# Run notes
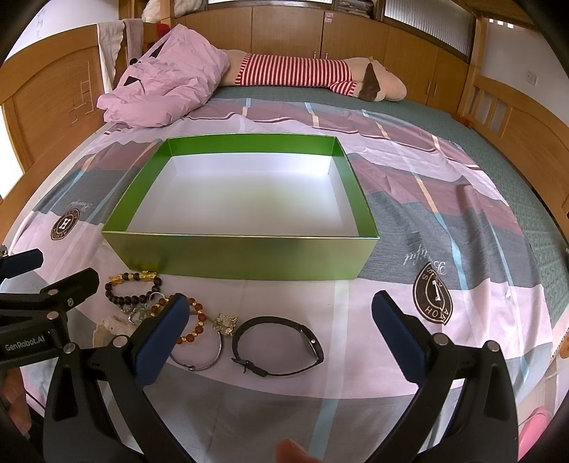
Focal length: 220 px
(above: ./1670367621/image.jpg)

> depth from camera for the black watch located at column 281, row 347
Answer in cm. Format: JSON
{"estimate_cm": 18.4}
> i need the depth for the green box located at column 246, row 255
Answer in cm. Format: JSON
{"estimate_cm": 19.4}
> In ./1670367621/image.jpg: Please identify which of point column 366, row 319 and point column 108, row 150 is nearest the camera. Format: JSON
{"estimate": "point column 366, row 319"}
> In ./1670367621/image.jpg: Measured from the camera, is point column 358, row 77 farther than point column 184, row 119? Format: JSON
{"estimate": true}
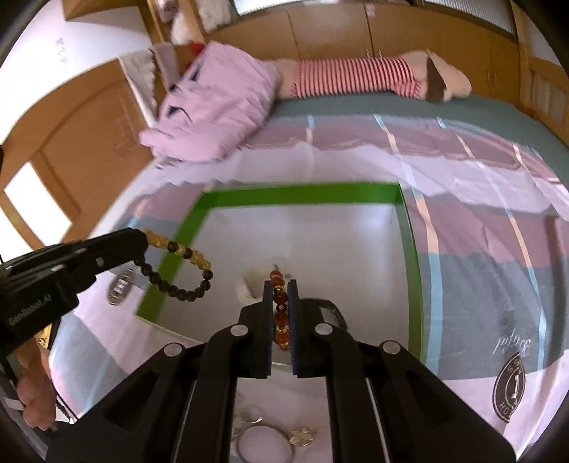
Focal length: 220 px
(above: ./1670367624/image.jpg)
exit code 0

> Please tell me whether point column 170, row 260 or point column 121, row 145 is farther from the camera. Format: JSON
{"estimate": "point column 121, row 145"}
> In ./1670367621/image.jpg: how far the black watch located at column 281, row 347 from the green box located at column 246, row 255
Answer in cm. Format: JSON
{"estimate_cm": 9.3}
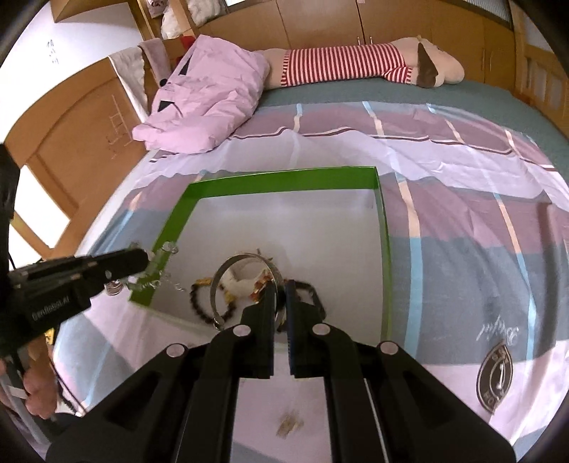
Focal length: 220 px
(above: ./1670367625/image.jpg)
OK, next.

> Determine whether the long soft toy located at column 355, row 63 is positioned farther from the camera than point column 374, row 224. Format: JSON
{"estimate": true}
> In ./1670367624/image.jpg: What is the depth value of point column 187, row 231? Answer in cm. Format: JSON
{"estimate_cm": 28.6}
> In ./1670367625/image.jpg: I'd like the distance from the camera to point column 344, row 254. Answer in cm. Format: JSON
{"estimate_cm": 26.0}
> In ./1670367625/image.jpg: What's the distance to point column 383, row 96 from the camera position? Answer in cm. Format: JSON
{"estimate_cm": 54.3}
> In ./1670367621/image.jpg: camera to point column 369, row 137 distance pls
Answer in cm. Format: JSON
{"estimate_cm": 49.9}
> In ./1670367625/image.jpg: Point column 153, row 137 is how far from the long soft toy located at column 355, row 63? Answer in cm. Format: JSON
{"estimate_cm": 80.0}
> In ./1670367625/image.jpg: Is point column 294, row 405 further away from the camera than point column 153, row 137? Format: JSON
{"estimate": false}
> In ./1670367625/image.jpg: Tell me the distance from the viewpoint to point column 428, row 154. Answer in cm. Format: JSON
{"estimate_cm": 33.3}
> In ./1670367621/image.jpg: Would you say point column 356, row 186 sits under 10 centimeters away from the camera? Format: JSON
{"estimate": false}
